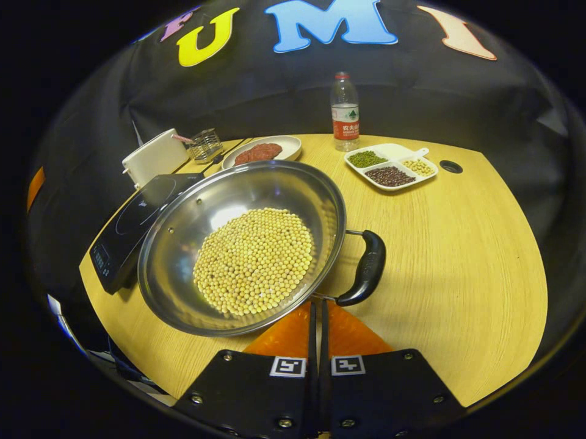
What's the depth to the wooden table at (461, 256)?
Answer: 175 mm
Of the spot at (336, 132) and the steel pot at (241, 244), which lies nearer to the camera?
Answer: The steel pot at (241, 244)
Tell me which of the spot at (389, 137) and the spot at (208, 343) is more distant from the lens.
Answer: The spot at (389, 137)
Camera-to-spot at (209, 225) range?
Answer: 288 mm
Quick check: how far is the steel pot at (241, 244) from the wooden table at (461, 256)?
Answer: 293 mm
I need the actual distance from the spot at (209, 225) to the spot at (388, 224), not the on-screen one.
Answer: 268 mm
depth from camera for the spot at (286, 327)
Answer: 102 mm
How far from the camera would you say the spot at (388, 224) is?
Answer: 247 mm
